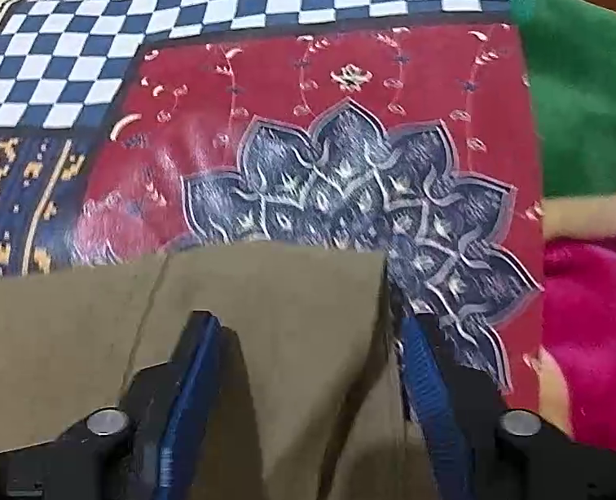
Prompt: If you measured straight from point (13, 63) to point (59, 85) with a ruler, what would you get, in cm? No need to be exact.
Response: about 4 cm

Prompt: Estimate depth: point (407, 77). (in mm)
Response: about 174 mm

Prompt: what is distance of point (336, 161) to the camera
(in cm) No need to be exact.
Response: about 17 cm

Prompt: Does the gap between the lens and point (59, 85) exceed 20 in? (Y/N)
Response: N

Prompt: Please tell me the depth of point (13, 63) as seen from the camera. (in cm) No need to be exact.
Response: about 20 cm

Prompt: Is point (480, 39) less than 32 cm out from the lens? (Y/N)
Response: Y

